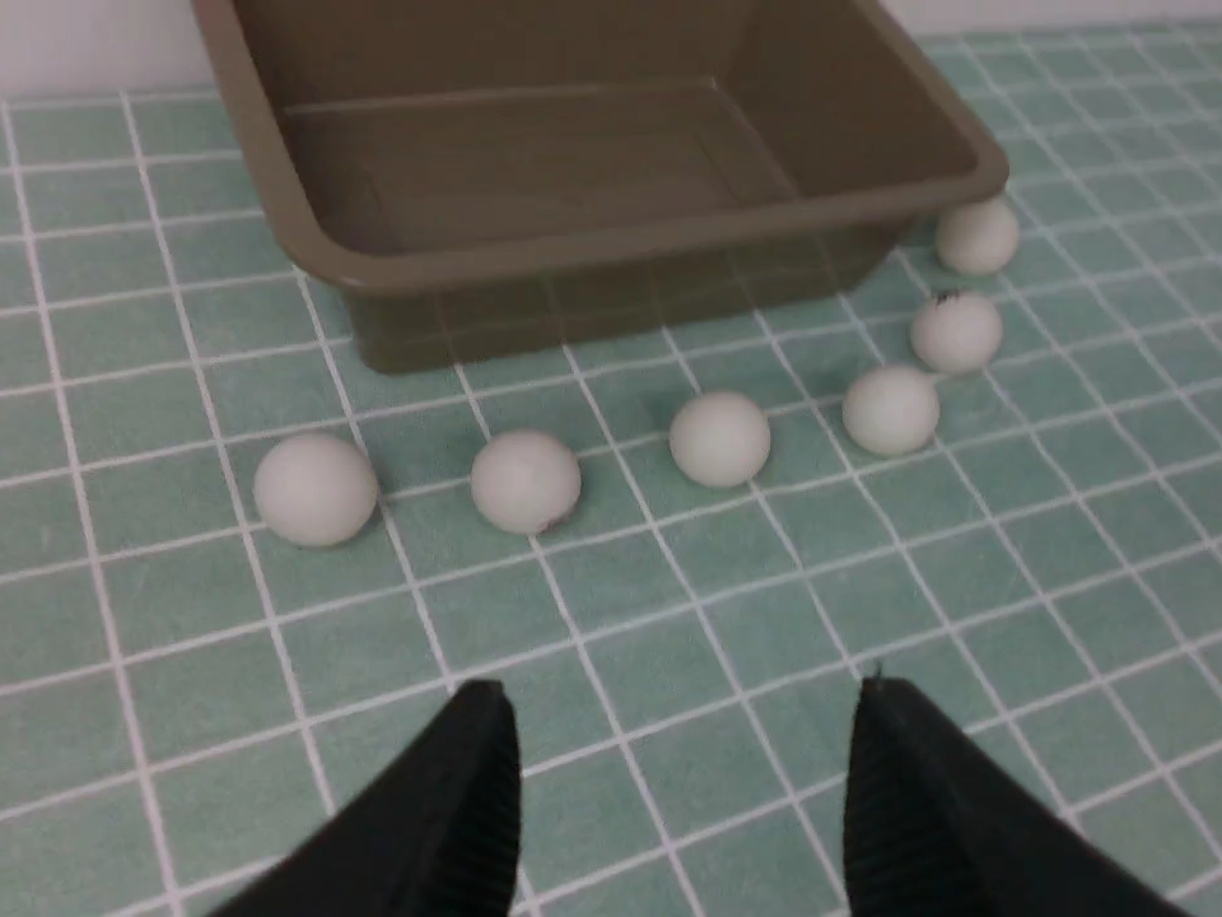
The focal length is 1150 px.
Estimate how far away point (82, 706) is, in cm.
35.4
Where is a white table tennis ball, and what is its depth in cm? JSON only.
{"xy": [316, 492], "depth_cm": 37.8}
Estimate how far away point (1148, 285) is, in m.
0.612
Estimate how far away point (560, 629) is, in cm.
40.6
